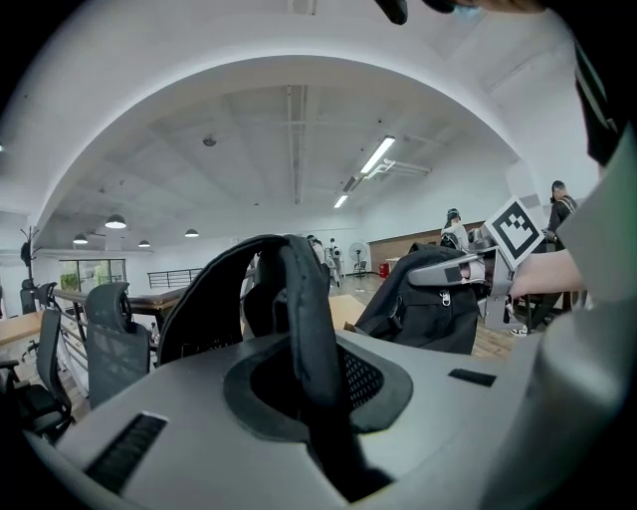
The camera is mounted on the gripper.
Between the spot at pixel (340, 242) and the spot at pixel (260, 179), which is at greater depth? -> the spot at pixel (340, 242)
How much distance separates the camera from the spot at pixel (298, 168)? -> about 3.83 meters
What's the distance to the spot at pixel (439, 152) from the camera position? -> about 2.41 meters
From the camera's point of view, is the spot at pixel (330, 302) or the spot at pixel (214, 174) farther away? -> the spot at pixel (214, 174)
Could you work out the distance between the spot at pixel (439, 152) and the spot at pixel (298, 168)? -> about 3.57 meters
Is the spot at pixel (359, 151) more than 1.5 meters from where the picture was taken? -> yes
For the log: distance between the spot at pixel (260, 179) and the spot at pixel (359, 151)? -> about 3.03 meters
